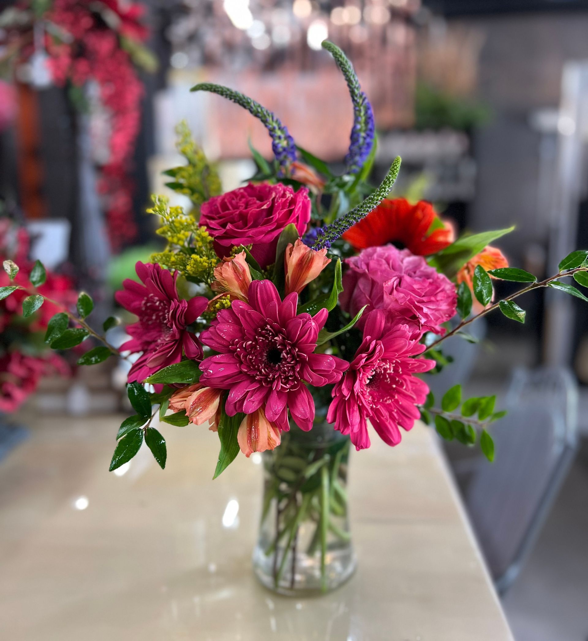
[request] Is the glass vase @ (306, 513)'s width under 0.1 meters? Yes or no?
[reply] Yes
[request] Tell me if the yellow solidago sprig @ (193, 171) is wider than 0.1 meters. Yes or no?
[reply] No
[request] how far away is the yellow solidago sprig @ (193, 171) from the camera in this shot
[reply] 0.885 meters
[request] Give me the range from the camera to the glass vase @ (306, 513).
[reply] 0.892 meters
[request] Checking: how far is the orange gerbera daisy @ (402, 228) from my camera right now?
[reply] 0.828 meters
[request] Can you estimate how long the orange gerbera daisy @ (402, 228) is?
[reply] 0.097 meters
